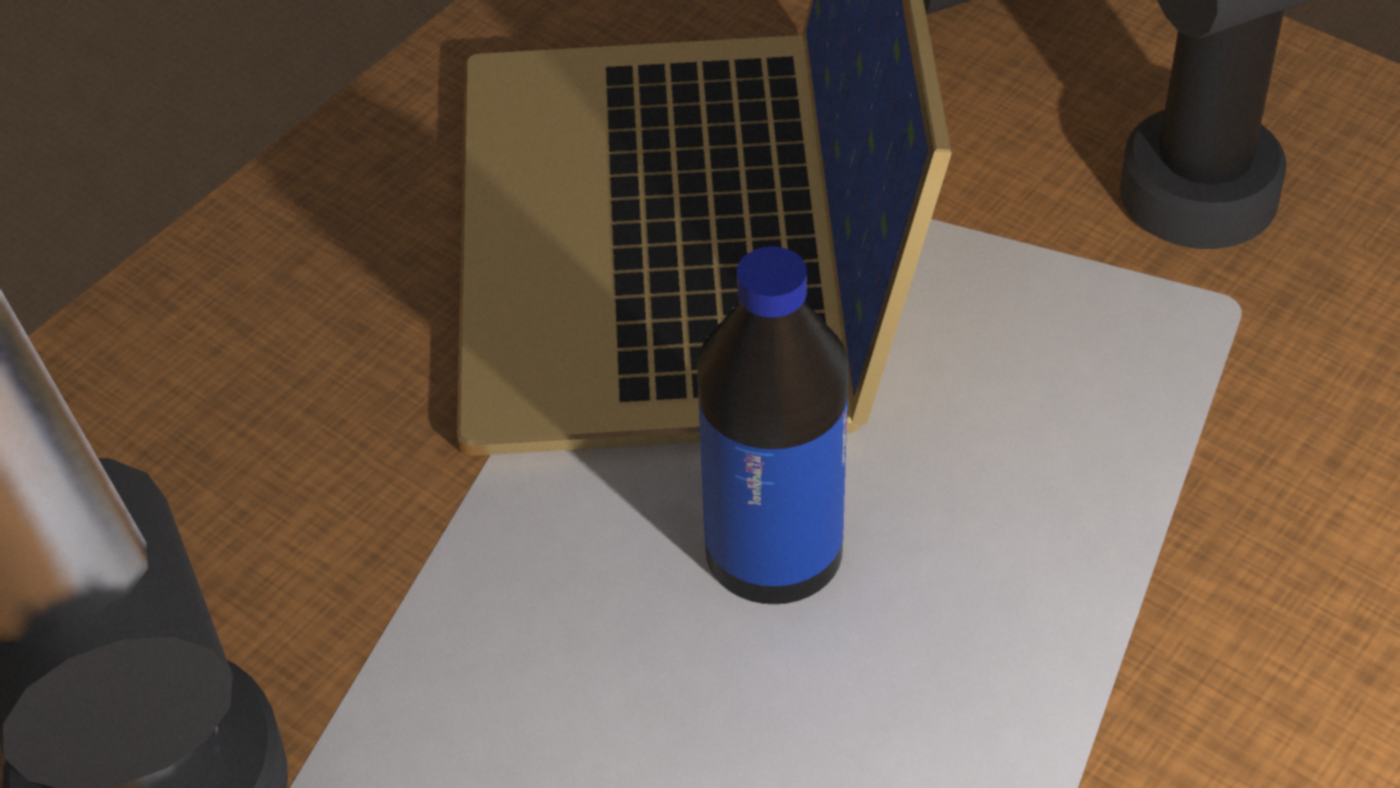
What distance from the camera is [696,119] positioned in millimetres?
1335

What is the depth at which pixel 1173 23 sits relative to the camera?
1185 mm

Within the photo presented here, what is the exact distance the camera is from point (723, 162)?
4.298 ft

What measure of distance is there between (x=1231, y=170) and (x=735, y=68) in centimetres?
29.7

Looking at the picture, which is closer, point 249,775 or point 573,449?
point 249,775

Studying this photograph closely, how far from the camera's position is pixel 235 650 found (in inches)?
43.80

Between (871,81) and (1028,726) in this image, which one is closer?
(1028,726)

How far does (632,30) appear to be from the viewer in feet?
4.623

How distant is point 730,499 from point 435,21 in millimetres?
479

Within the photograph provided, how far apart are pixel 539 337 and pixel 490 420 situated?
6.2 centimetres

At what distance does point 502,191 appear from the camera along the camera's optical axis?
1301 mm

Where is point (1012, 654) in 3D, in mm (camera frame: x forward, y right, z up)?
(1098, 148, -123)

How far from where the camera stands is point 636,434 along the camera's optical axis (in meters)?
1.181

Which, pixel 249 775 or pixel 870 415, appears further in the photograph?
pixel 870 415

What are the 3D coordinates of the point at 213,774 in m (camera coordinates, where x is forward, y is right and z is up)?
(1.025, -0.215, -0.168)

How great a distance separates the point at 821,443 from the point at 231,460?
0.331 metres

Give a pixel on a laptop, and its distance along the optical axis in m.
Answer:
(669,209), 1.286 m

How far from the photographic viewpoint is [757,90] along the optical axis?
4.428 feet
